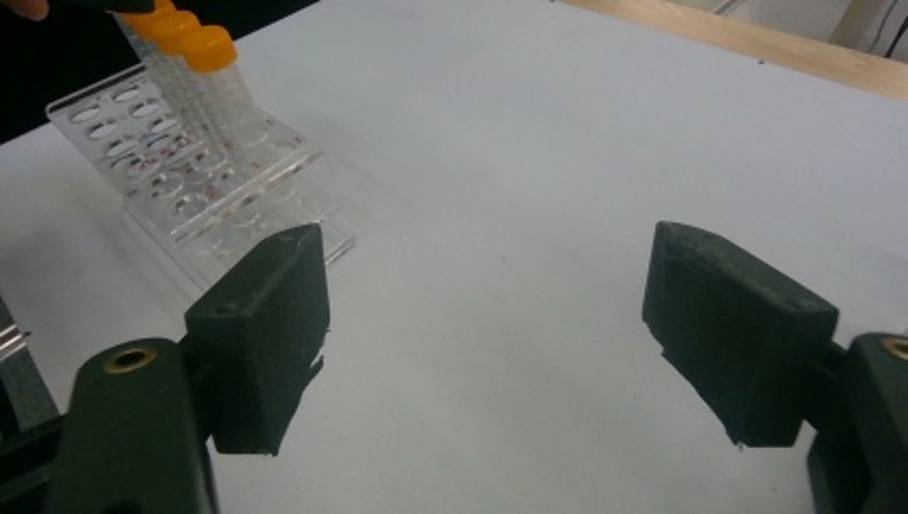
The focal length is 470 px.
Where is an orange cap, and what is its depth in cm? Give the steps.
Position in the image: (206, 46)
Opposite edges: (184, 59), (230, 41)
Span in the image = √((230 - 184)² + (59 - 41)²) = 49 px
Physical span ≈ 2.0 cm
Distance = focal length × physical span / span in the image = 470 × 2.0 / 49 = 19.2 cm
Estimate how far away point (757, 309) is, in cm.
7.1
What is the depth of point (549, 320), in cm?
23.6
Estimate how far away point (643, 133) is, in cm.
32.1
